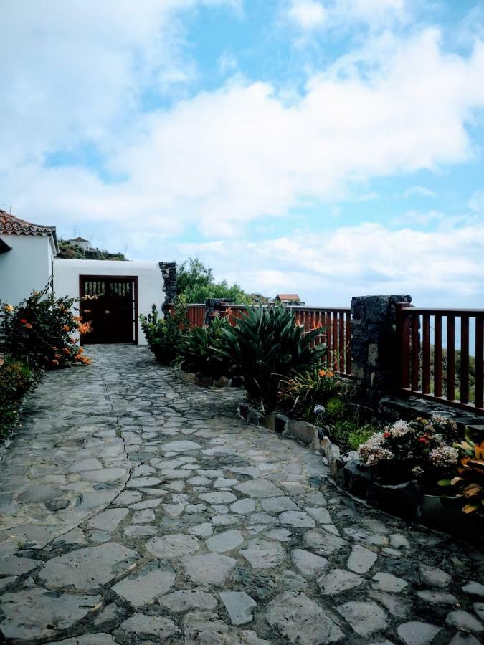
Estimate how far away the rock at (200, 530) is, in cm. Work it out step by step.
Edges: (190, 533), (212, 526)
Actual span ≈ 13.0 cm
Span in pixels = √((212 − 190)² + (533 − 526)²) = 23 px
Focal length ≈ 470 px
Distance from the camera = focal length × actual span ÷ span in pixels = 470 × 13.0 ÷ 23 = 265.7 cm
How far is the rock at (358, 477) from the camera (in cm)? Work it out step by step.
Edges: (358, 460), (358, 498)
Actual span ≈ 25.9 cm
Span in pixels = 498 − 460 = 38 px
Distance from the camera = focal length × actual span ÷ span in pixels = 470 × 25.9 ÷ 38 = 320.3 cm
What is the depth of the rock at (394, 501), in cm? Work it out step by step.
Edges: (366, 500), (421, 500)
Actual span ≈ 33.6 cm
Span in pixels = 421 − 366 = 55 px
Distance from the camera = focal length × actual span ÷ span in pixels = 470 × 33.6 ÷ 55 = 287.1 cm
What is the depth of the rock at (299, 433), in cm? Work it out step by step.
Edges: (285, 426), (320, 444)
Actual span ≈ 37.5 cm
Span in pixels = √((320 − 285)² + (444 − 426)²) = 39 px
Distance from the camera = focal length × actual span ÷ span in pixels = 470 × 37.5 ÷ 39 = 451.9 cm
